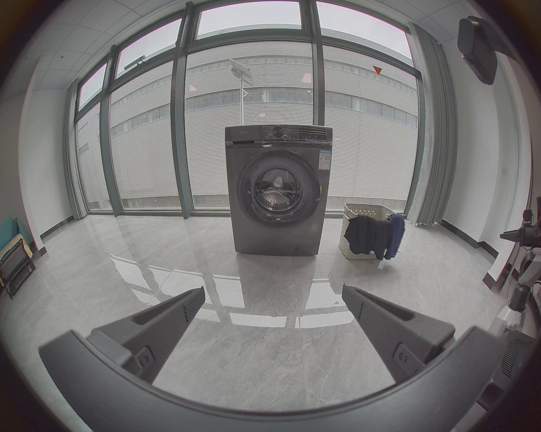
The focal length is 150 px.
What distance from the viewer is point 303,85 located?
3.761 ft

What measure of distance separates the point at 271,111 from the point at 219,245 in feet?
4.486

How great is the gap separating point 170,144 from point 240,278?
1672 mm

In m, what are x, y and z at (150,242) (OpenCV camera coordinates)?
(-1.119, 0.250, 1.123)

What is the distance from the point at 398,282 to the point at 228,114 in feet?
6.660

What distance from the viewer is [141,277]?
73.6 centimetres

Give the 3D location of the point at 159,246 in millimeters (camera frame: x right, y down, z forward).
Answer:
(-965, 271, 1080)

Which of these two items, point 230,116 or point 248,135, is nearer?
point 248,135

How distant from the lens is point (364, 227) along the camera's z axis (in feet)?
2.569

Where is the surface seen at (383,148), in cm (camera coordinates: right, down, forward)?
(134.0, -79.2, 136.2)

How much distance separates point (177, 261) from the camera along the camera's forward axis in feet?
3.040

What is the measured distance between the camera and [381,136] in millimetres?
1307

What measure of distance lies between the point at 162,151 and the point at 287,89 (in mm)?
1583

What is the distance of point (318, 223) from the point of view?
0.893 m

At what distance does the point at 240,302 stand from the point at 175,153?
1555mm

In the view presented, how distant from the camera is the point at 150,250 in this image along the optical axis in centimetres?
101.6

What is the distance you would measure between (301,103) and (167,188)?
1847 millimetres

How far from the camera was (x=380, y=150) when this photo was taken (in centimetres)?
137.5

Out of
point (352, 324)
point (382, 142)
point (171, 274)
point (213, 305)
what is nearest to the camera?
point (352, 324)

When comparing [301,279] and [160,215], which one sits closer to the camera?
[301,279]

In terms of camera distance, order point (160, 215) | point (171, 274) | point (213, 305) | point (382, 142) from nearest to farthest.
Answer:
point (213, 305) → point (171, 274) → point (382, 142) → point (160, 215)

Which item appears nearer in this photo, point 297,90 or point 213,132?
point 297,90

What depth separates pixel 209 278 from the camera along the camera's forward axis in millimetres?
807
